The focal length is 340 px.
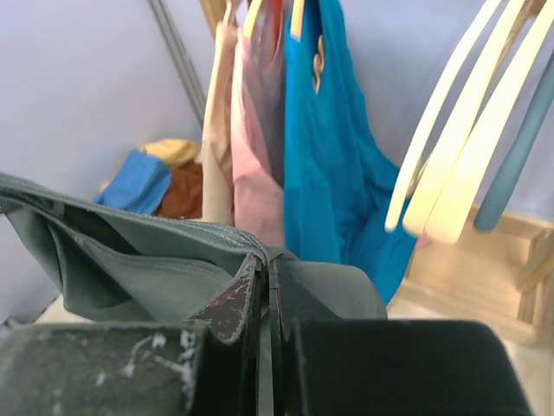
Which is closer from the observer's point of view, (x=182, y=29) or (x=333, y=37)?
(x=333, y=37)

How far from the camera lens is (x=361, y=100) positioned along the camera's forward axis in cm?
65.3

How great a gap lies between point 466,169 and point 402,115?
527 millimetres

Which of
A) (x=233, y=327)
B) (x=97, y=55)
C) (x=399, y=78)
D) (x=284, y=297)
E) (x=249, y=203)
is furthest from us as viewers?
(x=97, y=55)

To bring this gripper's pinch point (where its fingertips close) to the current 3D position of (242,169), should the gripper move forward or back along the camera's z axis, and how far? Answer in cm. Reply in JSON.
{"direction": "forward", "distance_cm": 23.2}

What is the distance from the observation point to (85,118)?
2.509ft

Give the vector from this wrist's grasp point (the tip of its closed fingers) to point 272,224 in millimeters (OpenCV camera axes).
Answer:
(-2, -3, 290)

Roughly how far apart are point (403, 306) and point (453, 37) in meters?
0.485

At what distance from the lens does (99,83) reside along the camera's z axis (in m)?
0.769

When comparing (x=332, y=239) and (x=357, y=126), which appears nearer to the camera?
(x=332, y=239)

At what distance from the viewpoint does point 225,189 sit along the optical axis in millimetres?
425

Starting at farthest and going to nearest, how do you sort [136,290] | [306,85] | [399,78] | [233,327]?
[399,78]
[306,85]
[136,290]
[233,327]

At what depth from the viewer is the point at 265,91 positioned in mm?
391

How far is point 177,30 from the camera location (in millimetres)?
883

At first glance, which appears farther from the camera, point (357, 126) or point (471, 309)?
point (357, 126)

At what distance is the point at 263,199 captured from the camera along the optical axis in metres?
0.409

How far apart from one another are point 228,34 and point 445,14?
1.334 feet

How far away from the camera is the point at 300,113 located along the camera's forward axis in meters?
0.354

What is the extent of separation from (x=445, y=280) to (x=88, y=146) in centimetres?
83.0

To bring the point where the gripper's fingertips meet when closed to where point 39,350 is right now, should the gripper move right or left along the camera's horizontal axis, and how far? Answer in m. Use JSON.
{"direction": "left", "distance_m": 0.019}

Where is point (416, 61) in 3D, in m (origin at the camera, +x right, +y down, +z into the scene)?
(0.266, -0.285, 0.641)

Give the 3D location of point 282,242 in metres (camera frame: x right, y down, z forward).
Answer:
(0.008, 0.043, 0.465)

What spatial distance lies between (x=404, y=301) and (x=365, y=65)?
47.8 centimetres

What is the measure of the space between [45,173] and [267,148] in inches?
23.38

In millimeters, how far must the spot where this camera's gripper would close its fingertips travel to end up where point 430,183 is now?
175

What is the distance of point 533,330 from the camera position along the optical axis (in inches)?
20.57

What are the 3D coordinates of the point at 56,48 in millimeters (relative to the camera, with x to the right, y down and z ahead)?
(-443, -325, 674)
